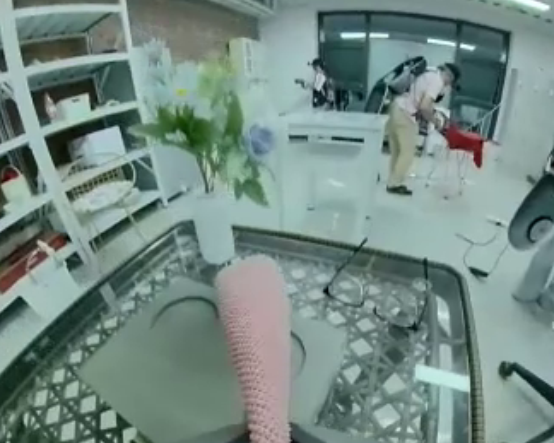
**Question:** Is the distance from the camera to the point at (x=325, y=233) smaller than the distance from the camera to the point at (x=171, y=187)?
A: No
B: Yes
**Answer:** B

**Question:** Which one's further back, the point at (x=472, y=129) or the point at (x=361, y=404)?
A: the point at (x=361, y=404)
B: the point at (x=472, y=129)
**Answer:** B

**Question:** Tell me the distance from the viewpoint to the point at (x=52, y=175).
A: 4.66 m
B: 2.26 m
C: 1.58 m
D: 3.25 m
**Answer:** C

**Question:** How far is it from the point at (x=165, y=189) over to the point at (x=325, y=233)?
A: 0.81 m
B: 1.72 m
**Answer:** B

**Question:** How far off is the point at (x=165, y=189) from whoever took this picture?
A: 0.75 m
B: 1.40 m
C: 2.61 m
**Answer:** C

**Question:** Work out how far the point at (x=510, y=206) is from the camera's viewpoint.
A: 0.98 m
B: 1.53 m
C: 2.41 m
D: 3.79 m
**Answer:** C

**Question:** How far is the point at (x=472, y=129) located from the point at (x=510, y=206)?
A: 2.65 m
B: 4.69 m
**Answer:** A

